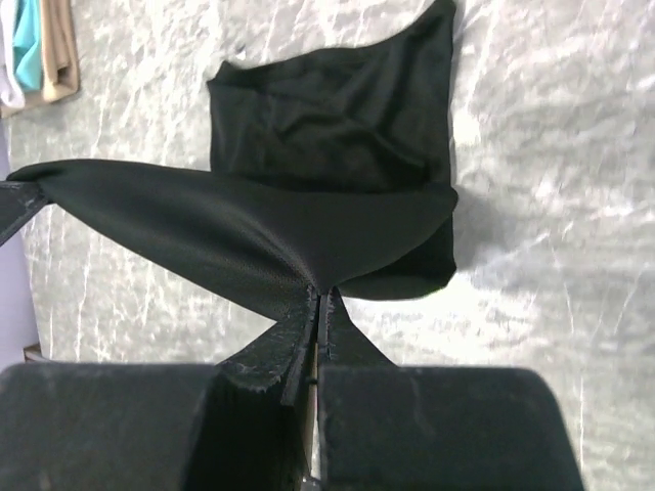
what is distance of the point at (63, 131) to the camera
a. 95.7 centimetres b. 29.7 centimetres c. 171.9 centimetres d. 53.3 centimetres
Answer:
d. 53.3 centimetres
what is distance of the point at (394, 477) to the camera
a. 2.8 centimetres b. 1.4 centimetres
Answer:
a. 2.8 centimetres
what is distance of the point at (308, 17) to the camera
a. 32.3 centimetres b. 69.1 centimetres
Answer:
a. 32.3 centimetres
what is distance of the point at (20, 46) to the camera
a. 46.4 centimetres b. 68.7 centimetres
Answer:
a. 46.4 centimetres
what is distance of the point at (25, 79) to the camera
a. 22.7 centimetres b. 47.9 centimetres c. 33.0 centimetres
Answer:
b. 47.9 centimetres
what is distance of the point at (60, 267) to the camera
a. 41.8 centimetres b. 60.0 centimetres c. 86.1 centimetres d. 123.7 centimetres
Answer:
b. 60.0 centimetres
